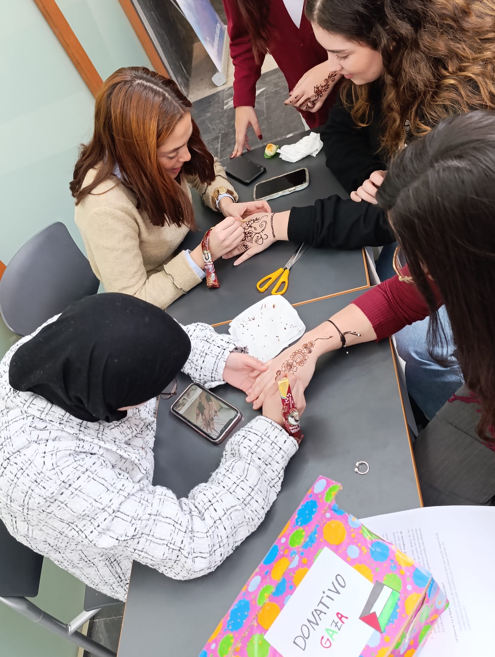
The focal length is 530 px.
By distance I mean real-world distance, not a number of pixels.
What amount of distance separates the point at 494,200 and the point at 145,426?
2.99ft

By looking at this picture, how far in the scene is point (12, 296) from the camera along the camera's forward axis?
177 centimetres

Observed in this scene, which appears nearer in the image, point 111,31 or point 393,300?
point 393,300

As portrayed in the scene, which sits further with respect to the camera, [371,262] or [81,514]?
[371,262]

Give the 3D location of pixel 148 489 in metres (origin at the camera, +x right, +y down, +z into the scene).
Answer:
(-0.20, 0.33, 1.08)

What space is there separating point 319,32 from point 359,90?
236 mm

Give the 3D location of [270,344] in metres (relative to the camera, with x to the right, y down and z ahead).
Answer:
(0.06, 0.04, 1.38)

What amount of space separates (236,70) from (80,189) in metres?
0.94

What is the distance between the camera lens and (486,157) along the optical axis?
72 centimetres

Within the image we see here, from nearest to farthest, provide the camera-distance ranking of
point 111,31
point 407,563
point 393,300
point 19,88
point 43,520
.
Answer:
point 407,563 → point 43,520 → point 393,300 → point 19,88 → point 111,31

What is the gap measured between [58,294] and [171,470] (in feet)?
3.16

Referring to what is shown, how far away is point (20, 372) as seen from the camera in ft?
3.44

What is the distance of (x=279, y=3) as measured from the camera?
179cm

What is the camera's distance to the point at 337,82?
187 centimetres

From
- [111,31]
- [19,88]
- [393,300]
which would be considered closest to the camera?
[393,300]

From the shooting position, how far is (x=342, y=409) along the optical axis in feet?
3.86

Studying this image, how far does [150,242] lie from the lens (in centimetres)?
172

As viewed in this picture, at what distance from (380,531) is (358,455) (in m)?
0.16

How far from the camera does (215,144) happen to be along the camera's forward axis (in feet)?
12.2

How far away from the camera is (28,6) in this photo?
269 cm

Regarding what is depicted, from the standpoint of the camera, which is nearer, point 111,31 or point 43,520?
point 43,520

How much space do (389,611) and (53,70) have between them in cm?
303

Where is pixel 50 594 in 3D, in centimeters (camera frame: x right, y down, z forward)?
(-68, 92, 187)
